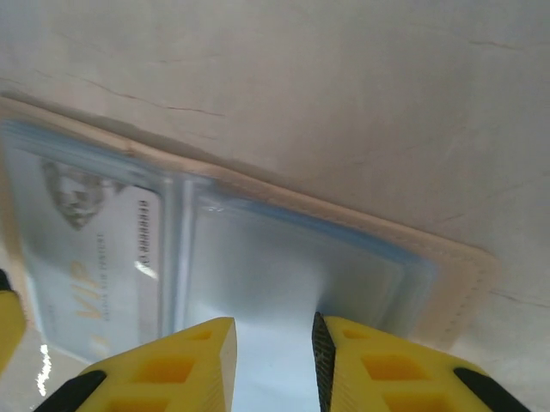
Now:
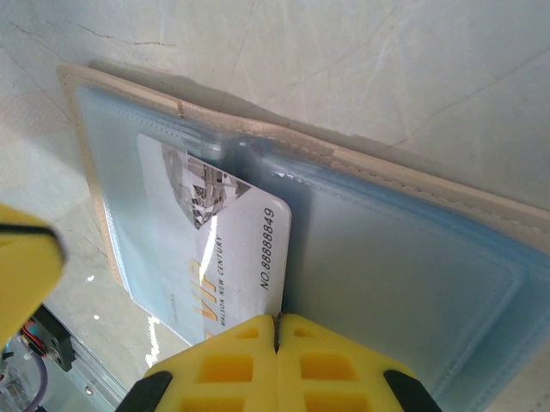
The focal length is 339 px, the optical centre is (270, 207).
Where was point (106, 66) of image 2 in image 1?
[122, 125]
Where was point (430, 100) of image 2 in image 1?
[487, 185]
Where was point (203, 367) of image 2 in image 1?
on the gripper
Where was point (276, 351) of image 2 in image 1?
on the gripper
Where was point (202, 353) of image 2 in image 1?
on the gripper
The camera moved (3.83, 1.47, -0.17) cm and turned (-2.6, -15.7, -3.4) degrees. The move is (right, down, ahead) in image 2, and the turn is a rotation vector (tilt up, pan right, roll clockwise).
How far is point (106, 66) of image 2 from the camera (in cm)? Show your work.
Match in image 1: (122, 125)
Lens distortion: small
Corrected for the turn = (122, 125) rotated by (2.6, 15.7, 3.4) degrees = (227, 110)
Parallax in x = 227 - 106 = 121 px
Pixels from centre = 227 - 270 = -43 px
Depth = (focal length · move right - pixels from centre · move ahead) / parallax = (339 · 3.83 - (-43) · (-0.17)) / 121 = (1298.37 - 7.31) / 121 = 1291.06 / 121 = 10.7 cm
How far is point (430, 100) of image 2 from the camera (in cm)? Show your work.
Match in image 1: (487, 185)
Lens distortion: small
Corrected for the turn = (487, 185) rotated by (2.6, 15.7, 3.4) degrees = (654, 181)
Parallax in x = 654 - 430 = 224 px
Pixels from centre = 654 - 270 = 384 px
Depth = (focal length · move right - pixels from centre · move ahead) / parallax = (339 · 3.83 - 384 · (-0.17)) / 224 = (1298.37 - (-65.28)) / 224 = 1363.65 / 224 = 6.1 cm
